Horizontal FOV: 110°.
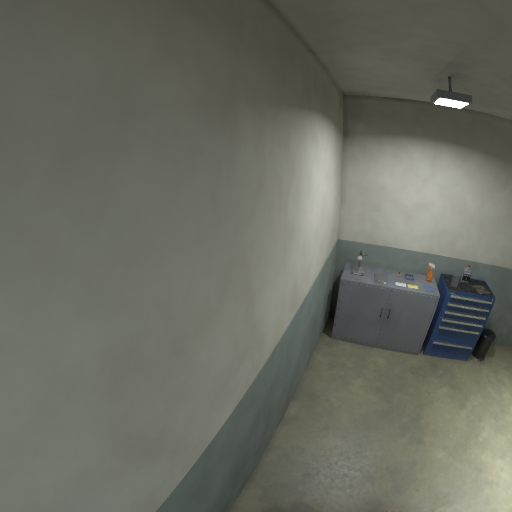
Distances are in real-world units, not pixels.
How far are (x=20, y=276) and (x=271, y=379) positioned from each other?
5.187 feet

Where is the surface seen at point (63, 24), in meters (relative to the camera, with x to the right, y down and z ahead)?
(-0.316, -0.380, 0.233)

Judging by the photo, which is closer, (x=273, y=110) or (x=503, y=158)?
(x=273, y=110)

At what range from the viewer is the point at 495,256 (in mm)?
2373

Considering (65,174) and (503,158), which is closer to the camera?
(65,174)

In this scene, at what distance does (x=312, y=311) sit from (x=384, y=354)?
4.481ft

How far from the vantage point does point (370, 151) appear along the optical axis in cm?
272.2

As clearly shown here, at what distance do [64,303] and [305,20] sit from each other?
4.825 ft

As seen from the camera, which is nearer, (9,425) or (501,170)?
(9,425)

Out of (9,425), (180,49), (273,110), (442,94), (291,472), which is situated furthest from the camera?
(291,472)

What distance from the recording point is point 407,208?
275.9cm

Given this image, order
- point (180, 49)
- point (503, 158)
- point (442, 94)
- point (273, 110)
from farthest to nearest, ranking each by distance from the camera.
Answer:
point (503, 158), point (442, 94), point (273, 110), point (180, 49)

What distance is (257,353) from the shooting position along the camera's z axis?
4.182 feet

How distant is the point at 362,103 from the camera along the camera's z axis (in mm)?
2541

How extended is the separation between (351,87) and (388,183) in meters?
1.177

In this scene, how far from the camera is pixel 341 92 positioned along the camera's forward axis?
2484 millimetres

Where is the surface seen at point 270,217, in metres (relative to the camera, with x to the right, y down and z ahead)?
(0.063, -0.167, 1.149)

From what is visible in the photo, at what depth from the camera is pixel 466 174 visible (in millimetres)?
2274

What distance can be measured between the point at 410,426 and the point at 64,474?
9.054 feet

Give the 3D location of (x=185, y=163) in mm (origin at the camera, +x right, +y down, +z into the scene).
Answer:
(-172, -226, 609)

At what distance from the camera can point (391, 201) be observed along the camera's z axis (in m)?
2.822

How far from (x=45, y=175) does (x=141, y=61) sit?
304 mm

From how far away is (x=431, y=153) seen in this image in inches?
94.40
